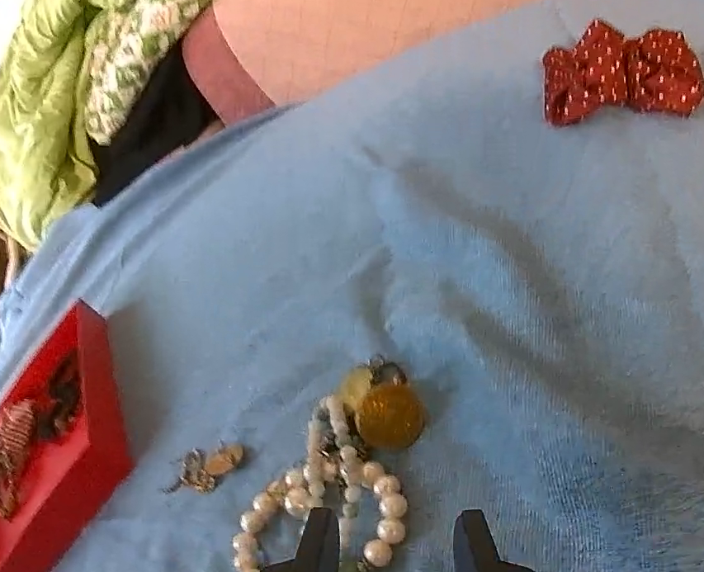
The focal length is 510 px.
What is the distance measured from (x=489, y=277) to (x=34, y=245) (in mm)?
830

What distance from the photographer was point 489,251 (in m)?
0.22

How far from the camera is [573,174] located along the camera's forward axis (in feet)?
0.73

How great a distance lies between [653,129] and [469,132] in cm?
11.5

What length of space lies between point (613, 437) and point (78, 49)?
0.84m

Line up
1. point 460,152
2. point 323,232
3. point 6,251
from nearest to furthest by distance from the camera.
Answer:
point 460,152
point 323,232
point 6,251

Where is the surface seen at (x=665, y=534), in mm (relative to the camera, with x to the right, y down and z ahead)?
(85, 63, 105)

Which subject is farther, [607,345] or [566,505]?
[607,345]

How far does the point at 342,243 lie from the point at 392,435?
0.14m

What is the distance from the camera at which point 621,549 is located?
0.11 metres

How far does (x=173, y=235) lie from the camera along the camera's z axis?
1.608ft

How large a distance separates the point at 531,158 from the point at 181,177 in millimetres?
462

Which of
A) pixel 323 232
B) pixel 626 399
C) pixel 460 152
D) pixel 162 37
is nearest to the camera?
pixel 626 399

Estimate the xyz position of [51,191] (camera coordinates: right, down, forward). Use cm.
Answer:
(-47.3, -17.3, 69.6)

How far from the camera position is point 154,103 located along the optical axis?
660mm

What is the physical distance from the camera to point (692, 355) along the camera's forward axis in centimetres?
13.6

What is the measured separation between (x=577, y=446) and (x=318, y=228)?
0.22 m

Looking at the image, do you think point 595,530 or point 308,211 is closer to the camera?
point 595,530

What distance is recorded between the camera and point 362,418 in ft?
0.58

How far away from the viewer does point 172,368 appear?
0.33m

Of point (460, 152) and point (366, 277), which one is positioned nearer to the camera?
point (366, 277)

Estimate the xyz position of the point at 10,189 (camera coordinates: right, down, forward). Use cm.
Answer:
(-57.6, -19.5, 71.1)

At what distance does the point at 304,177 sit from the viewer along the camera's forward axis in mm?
393
